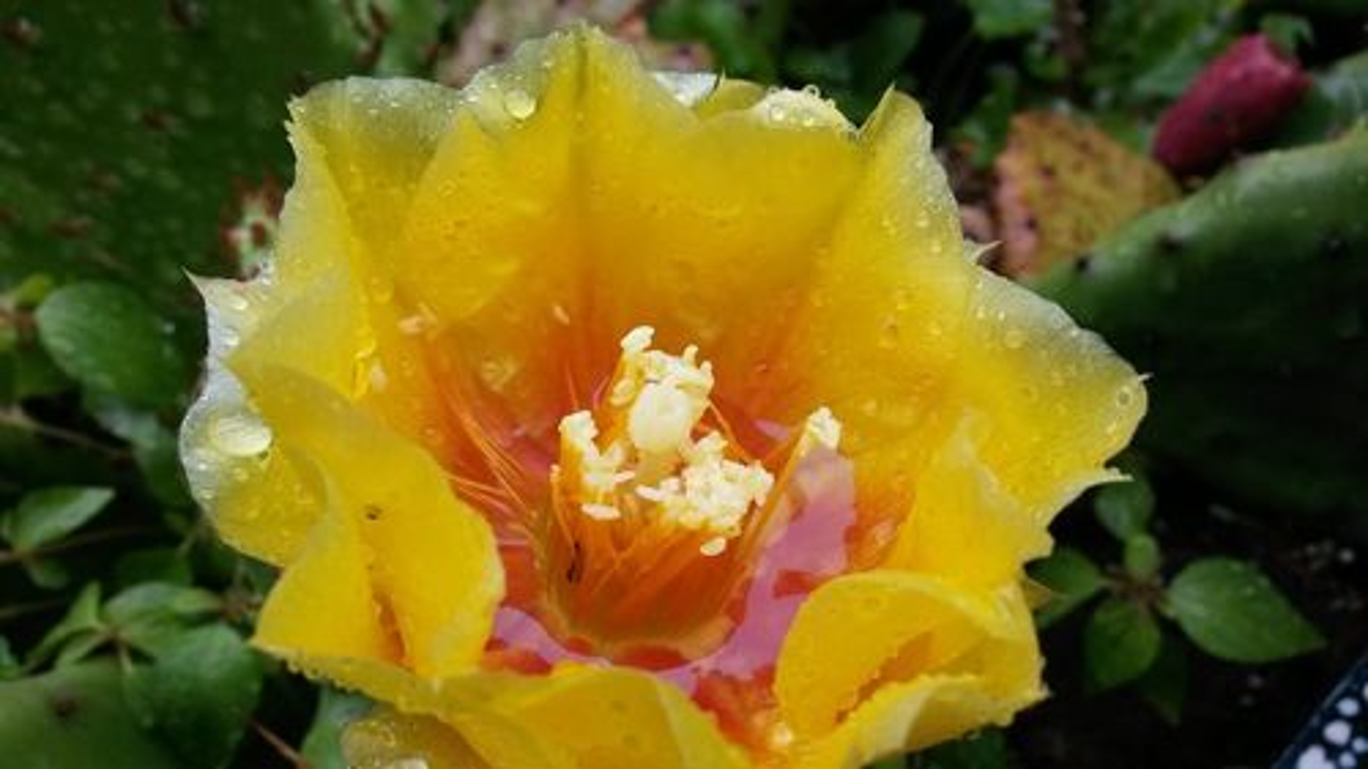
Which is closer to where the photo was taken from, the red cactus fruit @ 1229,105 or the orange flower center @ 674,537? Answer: orange flower center
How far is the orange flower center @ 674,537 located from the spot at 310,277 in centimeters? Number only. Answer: 4.5
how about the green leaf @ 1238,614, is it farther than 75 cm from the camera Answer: No
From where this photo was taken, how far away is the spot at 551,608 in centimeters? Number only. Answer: 32.6
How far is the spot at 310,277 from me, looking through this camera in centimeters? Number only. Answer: 29.9
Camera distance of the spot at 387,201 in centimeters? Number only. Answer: 31.5
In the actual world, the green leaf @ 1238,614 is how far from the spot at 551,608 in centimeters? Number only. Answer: 9.8
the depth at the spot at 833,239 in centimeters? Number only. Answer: 32.3
